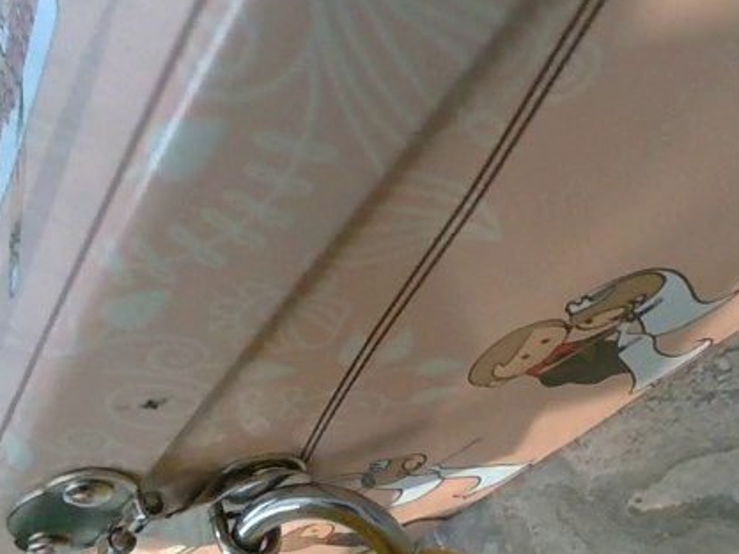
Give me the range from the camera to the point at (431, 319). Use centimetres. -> Maybe 7.2 centimetres.
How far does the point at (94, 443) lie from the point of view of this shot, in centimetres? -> I'd say 7.0 centimetres.
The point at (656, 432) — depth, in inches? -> The depth is 4.0 inches.
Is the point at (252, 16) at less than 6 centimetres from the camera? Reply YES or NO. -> YES
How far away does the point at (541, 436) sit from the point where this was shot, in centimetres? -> 10.9 centimetres, roughly.
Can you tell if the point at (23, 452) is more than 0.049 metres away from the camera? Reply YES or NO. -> YES
